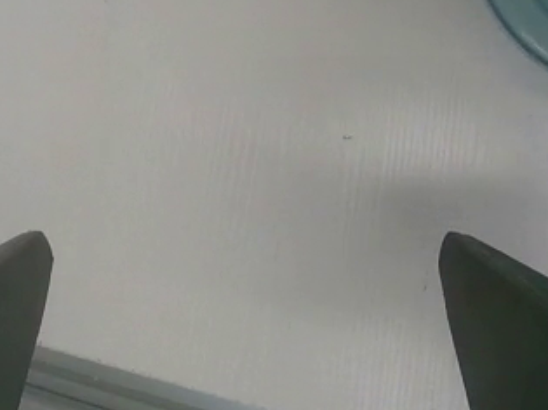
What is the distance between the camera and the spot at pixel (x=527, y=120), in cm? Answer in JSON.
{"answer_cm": 34.6}
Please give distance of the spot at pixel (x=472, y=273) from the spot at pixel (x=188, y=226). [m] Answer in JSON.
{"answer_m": 0.290}
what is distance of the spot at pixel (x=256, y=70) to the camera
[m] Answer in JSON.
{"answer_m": 0.390}
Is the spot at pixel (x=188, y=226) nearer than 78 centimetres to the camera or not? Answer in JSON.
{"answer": true}
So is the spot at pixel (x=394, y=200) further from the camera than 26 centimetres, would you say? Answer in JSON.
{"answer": true}
